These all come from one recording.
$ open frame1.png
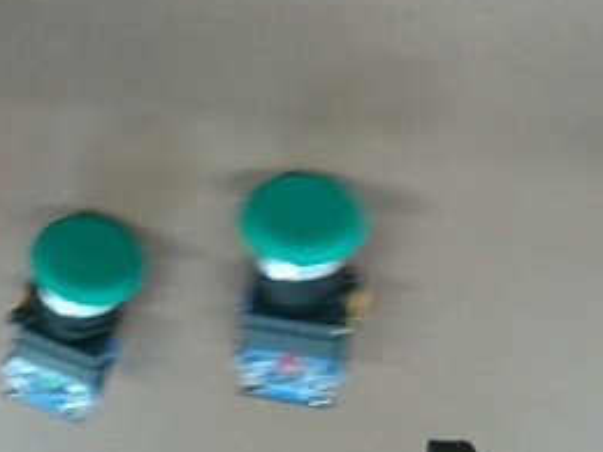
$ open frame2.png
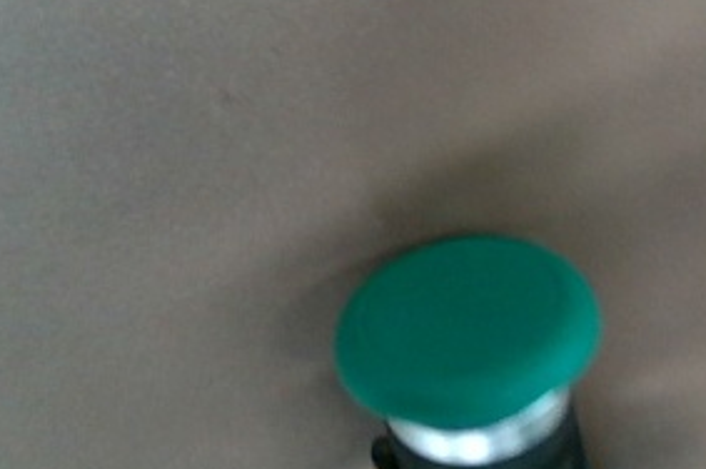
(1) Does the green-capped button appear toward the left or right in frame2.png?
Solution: right
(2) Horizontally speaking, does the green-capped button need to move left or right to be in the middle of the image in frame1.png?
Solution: right
